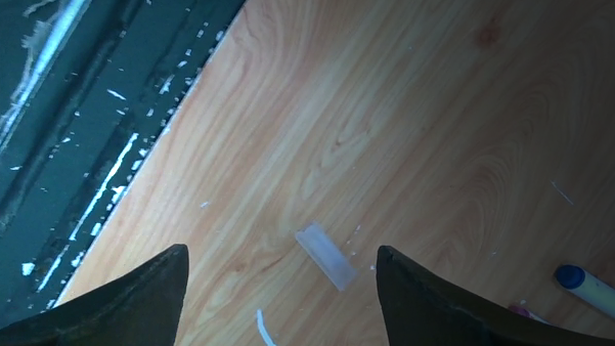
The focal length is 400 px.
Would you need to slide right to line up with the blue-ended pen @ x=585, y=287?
yes

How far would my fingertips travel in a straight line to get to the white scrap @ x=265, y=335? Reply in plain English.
Looks like 10.3 cm.

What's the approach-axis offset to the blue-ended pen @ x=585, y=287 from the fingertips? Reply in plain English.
That'd be 3.1 cm.

